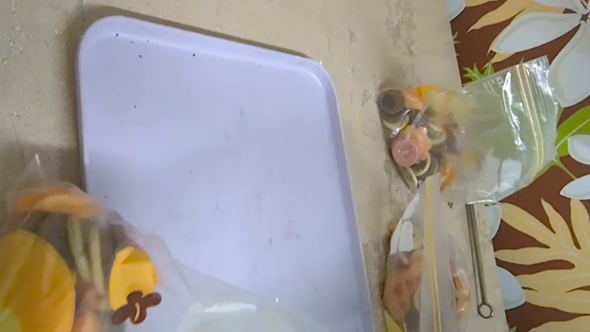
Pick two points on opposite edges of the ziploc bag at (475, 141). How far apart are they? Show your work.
Actual size ≈ 13.4 cm
Edges: (464, 85), (488, 202)
Size in pixels = √((488 - 464)² + (202 - 85)²) = 119 px
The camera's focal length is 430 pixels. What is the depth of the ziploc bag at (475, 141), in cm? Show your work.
Depth = focal length · actual size / size in pixels = 430 · 13.4 / 119 = 48.4 cm
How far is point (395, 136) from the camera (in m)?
0.526
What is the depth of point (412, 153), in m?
0.510
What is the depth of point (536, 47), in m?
0.741
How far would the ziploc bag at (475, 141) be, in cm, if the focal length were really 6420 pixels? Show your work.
Depth = focal length · actual size / size in pixels = 6420 · 13.4 / 119 = 722.9 cm
